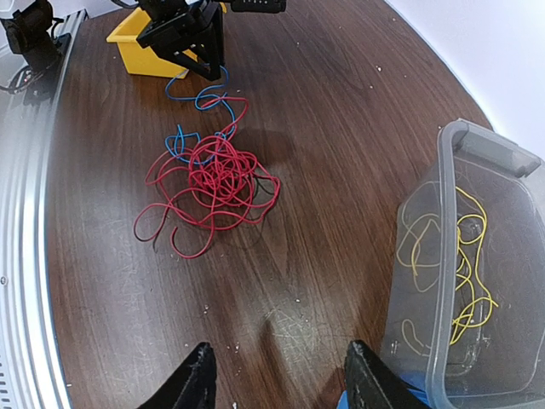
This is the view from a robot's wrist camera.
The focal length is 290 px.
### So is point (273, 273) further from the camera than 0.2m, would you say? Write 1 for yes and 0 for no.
1

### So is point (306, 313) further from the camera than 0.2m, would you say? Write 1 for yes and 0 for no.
1

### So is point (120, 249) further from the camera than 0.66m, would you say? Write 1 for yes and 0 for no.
0

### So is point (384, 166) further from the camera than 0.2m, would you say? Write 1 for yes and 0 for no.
1

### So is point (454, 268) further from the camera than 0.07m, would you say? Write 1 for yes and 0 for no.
1

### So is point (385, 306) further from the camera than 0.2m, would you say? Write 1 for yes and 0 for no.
1

